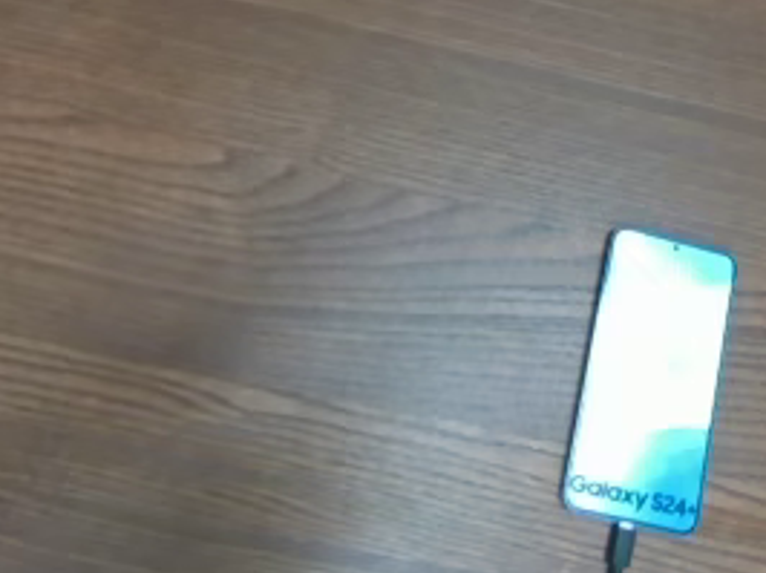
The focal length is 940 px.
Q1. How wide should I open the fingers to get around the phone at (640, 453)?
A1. I'd put it at 7.3 cm.

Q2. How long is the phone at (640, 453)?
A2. It comes to about 15.7 cm.

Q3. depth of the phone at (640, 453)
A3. It's 50.4 cm away.

